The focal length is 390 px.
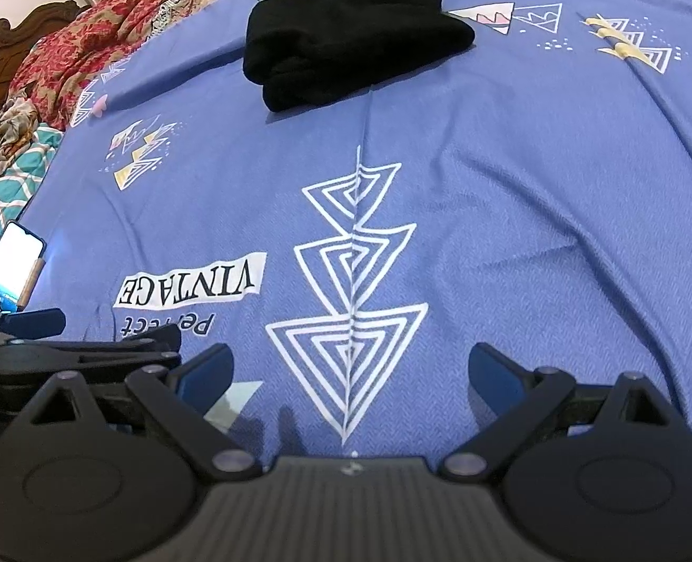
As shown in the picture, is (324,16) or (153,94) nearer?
(324,16)

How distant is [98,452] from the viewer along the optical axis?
0.054 metres

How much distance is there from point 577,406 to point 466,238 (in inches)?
6.60

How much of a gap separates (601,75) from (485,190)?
0.170m

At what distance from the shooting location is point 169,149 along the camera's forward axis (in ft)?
1.416

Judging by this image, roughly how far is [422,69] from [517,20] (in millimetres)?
138

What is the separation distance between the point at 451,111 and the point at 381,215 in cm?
11.2

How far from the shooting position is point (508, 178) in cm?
23.9

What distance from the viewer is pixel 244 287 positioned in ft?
0.900

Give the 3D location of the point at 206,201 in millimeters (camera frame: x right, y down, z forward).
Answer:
(-132, -75, 345)

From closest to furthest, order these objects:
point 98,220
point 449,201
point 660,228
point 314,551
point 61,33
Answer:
1. point 314,551
2. point 660,228
3. point 449,201
4. point 98,220
5. point 61,33

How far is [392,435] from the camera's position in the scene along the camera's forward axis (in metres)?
0.193

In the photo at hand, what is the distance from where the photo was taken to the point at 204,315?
0.274 metres

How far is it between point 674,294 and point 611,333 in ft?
0.154

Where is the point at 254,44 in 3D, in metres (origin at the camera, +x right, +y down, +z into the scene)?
(-0.092, -0.235, 0.327)

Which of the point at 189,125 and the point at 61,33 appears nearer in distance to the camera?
the point at 189,125

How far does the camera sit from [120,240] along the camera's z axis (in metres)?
0.372

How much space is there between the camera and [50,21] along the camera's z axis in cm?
66.9

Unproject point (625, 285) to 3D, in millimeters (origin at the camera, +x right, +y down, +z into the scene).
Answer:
(158, 4, 178)

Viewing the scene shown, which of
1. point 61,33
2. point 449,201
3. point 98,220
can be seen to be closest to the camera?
point 449,201

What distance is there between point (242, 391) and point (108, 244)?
0.898 feet

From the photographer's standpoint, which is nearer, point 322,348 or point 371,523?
point 371,523

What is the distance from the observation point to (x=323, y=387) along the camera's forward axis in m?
0.217
